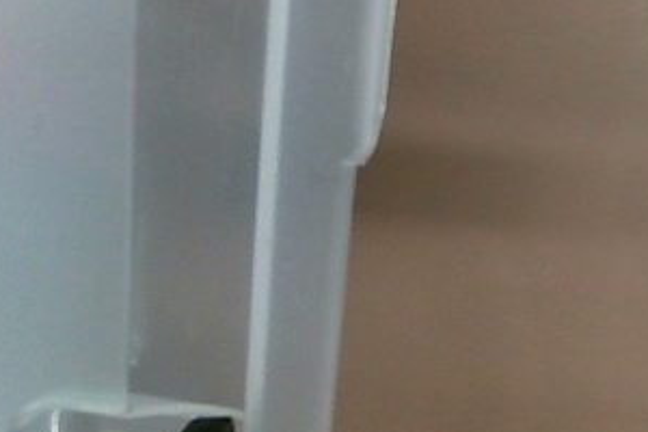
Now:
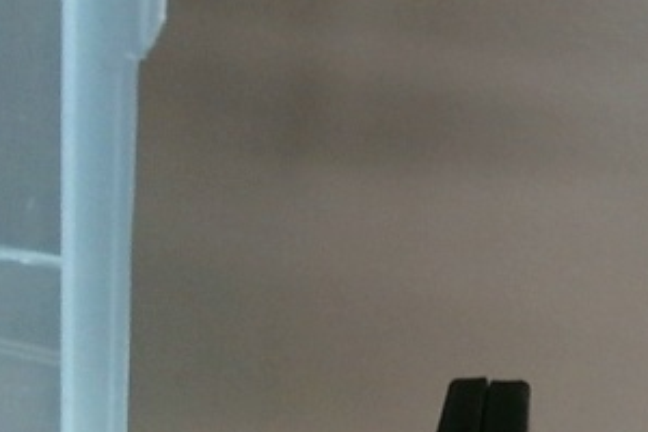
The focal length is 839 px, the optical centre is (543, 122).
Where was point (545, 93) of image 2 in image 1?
out of view
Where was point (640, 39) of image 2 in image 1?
out of view
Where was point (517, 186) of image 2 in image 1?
out of view
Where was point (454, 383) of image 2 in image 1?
on the gripper
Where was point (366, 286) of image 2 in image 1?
out of view
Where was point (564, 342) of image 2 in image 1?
out of view
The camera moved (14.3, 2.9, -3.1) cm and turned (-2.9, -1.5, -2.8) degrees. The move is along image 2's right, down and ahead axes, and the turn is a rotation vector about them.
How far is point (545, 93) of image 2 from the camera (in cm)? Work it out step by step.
Match in image 1: out of view, so can't triangulate
Estimated depth ≈ 34.8 cm
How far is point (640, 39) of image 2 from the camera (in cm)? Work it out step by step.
Match in image 1: out of view, so can't triangulate
Estimated depth ≈ 34.1 cm
